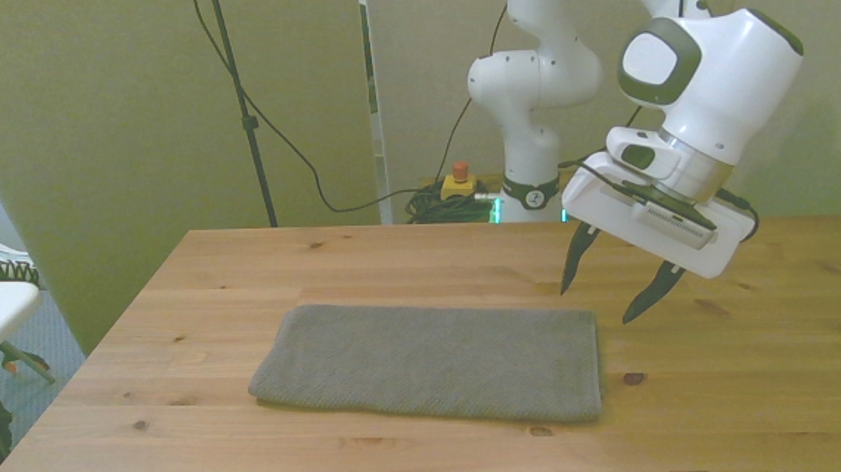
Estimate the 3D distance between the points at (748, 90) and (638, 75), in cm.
11.3
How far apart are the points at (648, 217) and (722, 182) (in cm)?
8.1
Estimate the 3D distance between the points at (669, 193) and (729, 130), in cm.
8.3
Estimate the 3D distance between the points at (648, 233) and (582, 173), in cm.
10.3
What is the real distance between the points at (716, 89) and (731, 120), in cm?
3.3
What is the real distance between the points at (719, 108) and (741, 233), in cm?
14.8
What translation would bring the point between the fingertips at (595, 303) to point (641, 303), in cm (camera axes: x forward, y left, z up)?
-2.2, -4.9, 0.1
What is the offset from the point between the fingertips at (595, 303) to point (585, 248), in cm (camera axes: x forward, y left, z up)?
-4.0, 2.2, 6.6
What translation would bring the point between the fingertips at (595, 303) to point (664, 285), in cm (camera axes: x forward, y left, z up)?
-3.6, -7.1, 2.3
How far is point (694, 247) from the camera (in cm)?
64.5
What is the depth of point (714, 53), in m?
0.563
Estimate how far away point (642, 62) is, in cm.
61.3
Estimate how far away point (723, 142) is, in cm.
57.1
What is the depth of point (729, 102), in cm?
55.3
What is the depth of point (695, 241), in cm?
64.2
